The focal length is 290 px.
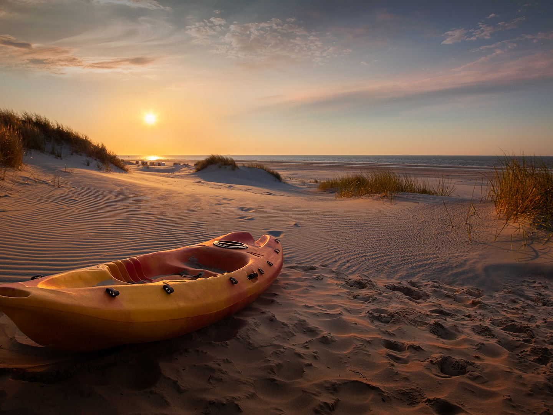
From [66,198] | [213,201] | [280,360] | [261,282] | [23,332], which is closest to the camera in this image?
[23,332]

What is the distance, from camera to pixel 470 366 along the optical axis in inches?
79.7

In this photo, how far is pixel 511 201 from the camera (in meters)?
5.08

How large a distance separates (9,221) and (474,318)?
5767 mm

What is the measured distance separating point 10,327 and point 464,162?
51312 millimetres

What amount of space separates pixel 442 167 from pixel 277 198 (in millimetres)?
28370

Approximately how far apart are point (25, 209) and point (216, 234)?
2.94m

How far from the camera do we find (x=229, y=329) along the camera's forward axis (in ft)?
7.73

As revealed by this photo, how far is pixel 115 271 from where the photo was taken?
2528 millimetres

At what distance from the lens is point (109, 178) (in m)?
7.97

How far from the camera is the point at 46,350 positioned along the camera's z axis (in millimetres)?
1922

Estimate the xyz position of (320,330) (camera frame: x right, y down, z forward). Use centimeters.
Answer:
(36, 102, 237)

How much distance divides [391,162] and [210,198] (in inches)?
1647

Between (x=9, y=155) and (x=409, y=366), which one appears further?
(x=9, y=155)

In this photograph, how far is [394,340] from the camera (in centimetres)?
230

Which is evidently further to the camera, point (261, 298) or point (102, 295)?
point (261, 298)

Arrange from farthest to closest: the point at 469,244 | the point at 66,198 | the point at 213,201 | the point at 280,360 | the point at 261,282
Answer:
the point at 213,201
the point at 66,198
the point at 469,244
the point at 261,282
the point at 280,360

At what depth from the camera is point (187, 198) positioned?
7.47 meters

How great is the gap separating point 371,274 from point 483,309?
4.08 feet

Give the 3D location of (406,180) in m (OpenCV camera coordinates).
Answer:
(4.40, -0.91, 9.60)

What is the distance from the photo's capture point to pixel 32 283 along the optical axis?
173cm

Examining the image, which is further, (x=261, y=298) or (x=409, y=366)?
(x=261, y=298)

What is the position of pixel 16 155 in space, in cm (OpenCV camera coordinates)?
(-543, -110, 606)
